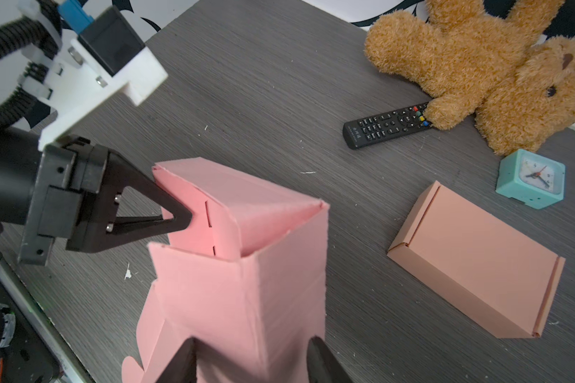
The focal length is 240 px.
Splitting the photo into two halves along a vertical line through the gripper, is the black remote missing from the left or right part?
left

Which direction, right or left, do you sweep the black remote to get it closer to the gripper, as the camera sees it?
left

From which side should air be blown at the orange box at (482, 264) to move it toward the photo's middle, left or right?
right

